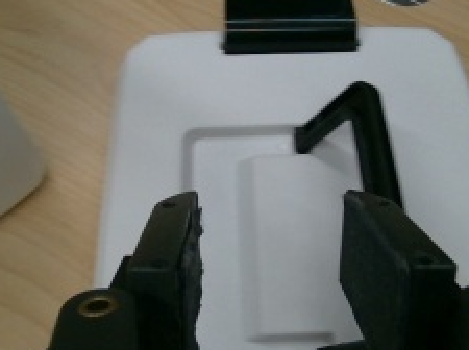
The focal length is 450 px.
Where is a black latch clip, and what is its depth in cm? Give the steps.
Pixel: (290, 17)
Edge pixels: (226, 20), (355, 20)
Span in pixels = 355 − 226 = 129 px
Physical span ≈ 6.3 cm
Distance = focal length × physical span / span in pixels = 450 × 6.3 / 129 = 22.0 cm
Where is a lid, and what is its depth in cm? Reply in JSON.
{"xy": [438, 155], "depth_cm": 20.9}
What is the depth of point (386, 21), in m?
0.271
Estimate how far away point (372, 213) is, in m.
0.090
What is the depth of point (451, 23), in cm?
26.9
